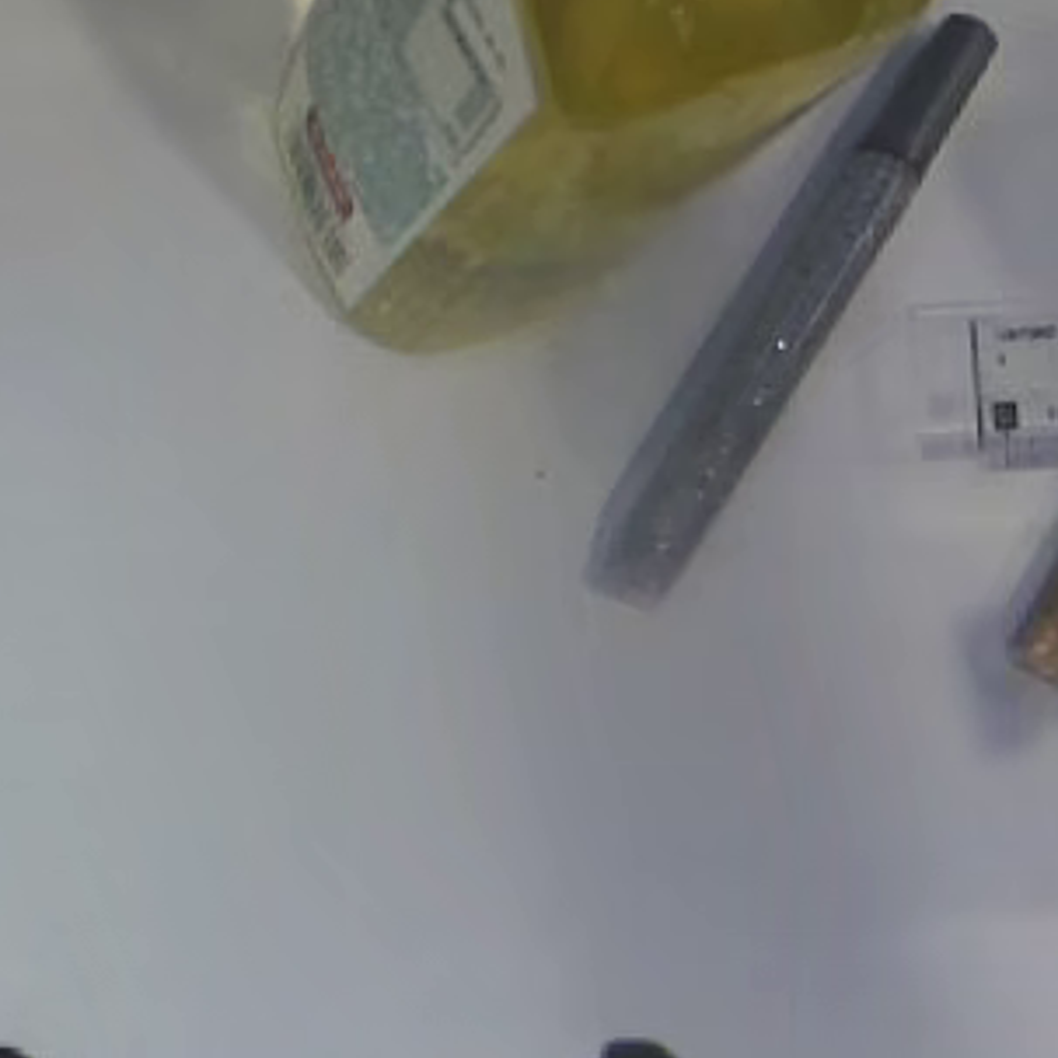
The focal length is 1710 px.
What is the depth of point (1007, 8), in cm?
34.4
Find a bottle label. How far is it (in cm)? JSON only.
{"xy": [406, 85], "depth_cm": 23.7}
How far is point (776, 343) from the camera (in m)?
0.325
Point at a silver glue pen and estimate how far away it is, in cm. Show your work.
Pixel: (773, 333)
Edges: (611, 590), (969, 20)
Span in pixels = √((969 - 611)² + (590 - 20)²) = 673 px
Real span ≈ 12.9 cm
Distance from the camera = focal length × real span / span in pixels = 1710 × 12.9 / 673 = 32.8 cm
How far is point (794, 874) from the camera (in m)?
0.331
